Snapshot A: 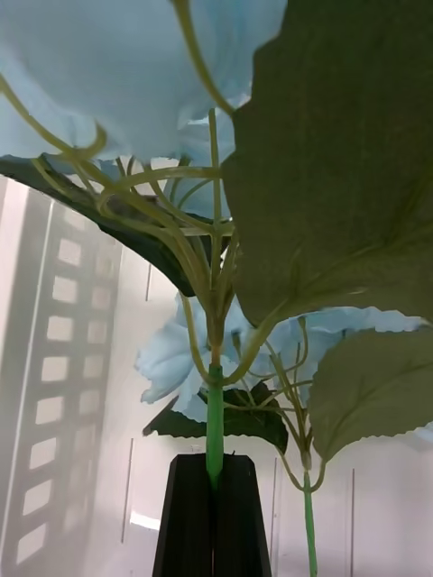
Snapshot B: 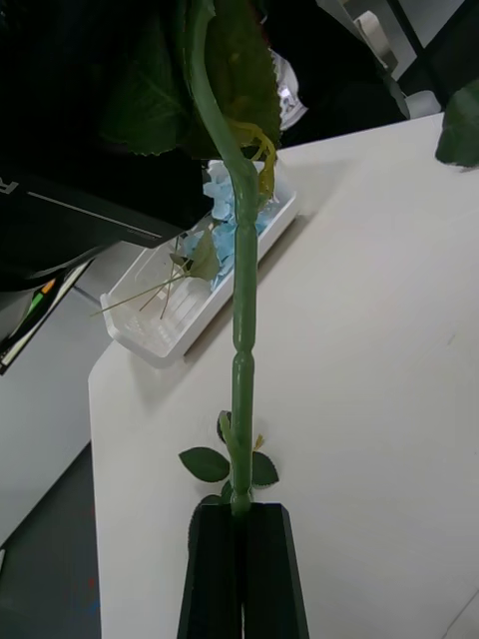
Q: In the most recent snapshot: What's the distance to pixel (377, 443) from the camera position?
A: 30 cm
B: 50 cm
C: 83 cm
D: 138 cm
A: A
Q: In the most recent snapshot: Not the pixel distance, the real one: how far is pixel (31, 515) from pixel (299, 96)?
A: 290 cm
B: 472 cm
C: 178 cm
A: A
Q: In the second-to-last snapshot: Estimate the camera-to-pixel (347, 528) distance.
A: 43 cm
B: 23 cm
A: B
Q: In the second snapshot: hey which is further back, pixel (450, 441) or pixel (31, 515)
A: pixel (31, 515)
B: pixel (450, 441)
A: A
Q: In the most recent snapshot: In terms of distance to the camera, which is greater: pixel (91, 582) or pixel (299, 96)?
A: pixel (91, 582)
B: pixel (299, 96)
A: A
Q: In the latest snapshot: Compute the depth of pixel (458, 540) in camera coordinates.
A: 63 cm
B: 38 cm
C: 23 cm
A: C
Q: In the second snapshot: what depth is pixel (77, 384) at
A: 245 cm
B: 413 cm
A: A
